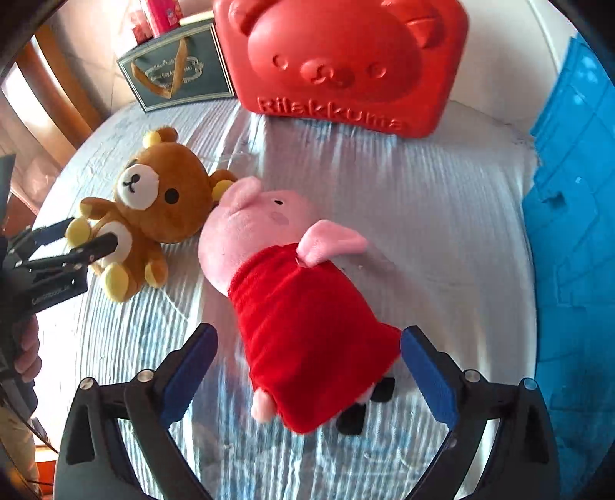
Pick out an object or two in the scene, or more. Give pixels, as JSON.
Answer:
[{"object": "soft pink pig toy", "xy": [269, 246]}]

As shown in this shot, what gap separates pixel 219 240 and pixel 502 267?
0.298m

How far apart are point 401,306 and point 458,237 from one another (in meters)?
0.105

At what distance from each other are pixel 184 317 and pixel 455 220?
12.27 inches

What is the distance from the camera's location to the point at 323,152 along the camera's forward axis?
0.274 m

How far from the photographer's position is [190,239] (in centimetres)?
24.4

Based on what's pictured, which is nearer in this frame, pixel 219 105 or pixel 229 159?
pixel 229 159

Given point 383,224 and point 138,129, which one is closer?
point 383,224

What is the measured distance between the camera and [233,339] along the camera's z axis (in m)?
0.203

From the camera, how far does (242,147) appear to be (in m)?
0.288

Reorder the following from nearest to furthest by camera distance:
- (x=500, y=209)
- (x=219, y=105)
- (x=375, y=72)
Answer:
(x=375, y=72) → (x=500, y=209) → (x=219, y=105)

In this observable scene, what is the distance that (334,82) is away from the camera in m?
0.188

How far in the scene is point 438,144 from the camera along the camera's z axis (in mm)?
278

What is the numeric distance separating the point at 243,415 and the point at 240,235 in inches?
6.32

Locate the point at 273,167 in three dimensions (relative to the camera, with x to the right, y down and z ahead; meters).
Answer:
(-0.040, -0.113, 0.270)

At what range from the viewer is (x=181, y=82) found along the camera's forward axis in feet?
0.916

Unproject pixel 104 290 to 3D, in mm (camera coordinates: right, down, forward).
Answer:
(-185, 28, 156)

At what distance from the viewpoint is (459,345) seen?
0.600 feet
